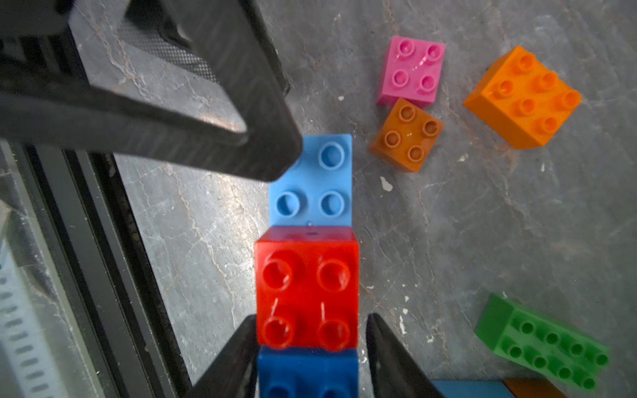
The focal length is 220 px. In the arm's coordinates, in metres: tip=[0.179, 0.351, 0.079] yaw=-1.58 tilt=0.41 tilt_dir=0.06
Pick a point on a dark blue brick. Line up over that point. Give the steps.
Dark blue brick: at (307, 372)
Where the gripper would land: (313, 325)
Offset right in the image ≈ -0.002 m
Offset up in the image ≈ -0.001 m
Image right, in the arm's axes = (cos(yaw), sin(yaw)) = (cos(-1.58), sin(-1.58)) = (-0.009, -1.000)
Image up, in the arm's axes = (-sin(yaw), cos(yaw)) = (1.000, -0.009)
Move = offset right · image right + offset up · image up = -0.002 · (-0.009, -1.000) + (-0.001) · (1.000, -0.009) = (-0.001, 0.002) m
New position = tip + move = (0.179, 0.351) + (-0.001, 0.002) = (0.178, 0.353) m
Length of the move = √((-0.001)² + 0.002²) = 0.002 m
Lined up already (within 0.02 m)? 0.002 < 0.02, so yes
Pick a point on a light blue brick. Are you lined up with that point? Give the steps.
Light blue brick: at (310, 182)
Where the gripper would land: (313, 325)
Offset right in the image ≈ -0.002 m
Offset up in the image ≈ 0.057 m
Image right, in the arm's axes = (cos(yaw), sin(yaw)) = (cos(-1.58), sin(-1.58)) = (-0.009, -1.000)
Image up, in the arm's axes = (-sin(yaw), cos(yaw)) = (1.000, -0.009)
Move = offset right · image right + offset up · image up = -0.002 · (-0.009, -1.000) + 0.057 · (1.000, -0.009) = (0.057, 0.001) m
New position = tip + move = (0.179, 0.351) + (0.057, 0.001) = (0.236, 0.352) m
Length of the move = √(0.057² + 0.001²) = 0.057 m
Lined up (within 0.02 m)? 0.057 ≥ 0.02, so no
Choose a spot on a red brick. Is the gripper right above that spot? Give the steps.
Red brick: at (307, 286)
Where the gripper would land: (313, 325)
Offset right in the image ≈ -0.002 m
Offset up in the image ≈ 0.025 m
Image right, in the arm's axes = (cos(yaw), sin(yaw)) = (cos(-1.58), sin(-1.58)) = (-0.009, -1.000)
Image up, in the arm's axes = (-sin(yaw), cos(yaw)) = (1.000, -0.009)
Move = offset right · image right + offset up · image up = -0.002 · (-0.009, -1.000) + 0.025 · (1.000, -0.009) = (0.025, 0.002) m
New position = tip + move = (0.179, 0.351) + (0.025, 0.002) = (0.204, 0.353) m
Length of the move = √(0.025² + 0.002²) = 0.025 m
Lined up (within 0.02 m)? 0.025 ≥ 0.02, so no
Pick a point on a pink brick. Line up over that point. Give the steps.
Pink brick: at (410, 72)
Where the gripper would land: (313, 325)
Offset right in the image ≈ 0.055 m
Offset up in the image ≈ 0.119 m
Image right, in the arm's axes = (cos(yaw), sin(yaw)) = (cos(-1.58), sin(-1.58)) = (-0.009, -1.000)
Image up, in the arm's axes = (-sin(yaw), cos(yaw)) = (1.000, -0.009)
Move = offset right · image right + offset up · image up = 0.055 · (-0.009, -1.000) + 0.119 · (1.000, -0.009) = (0.119, -0.056) m
New position = tip + move = (0.179, 0.351) + (0.119, -0.056) = (0.298, 0.295) m
Length of the move = √(0.119² + (-0.056)²) = 0.132 m
Lined up already (within 0.02 m)? 0.132 ≥ 0.02, so no
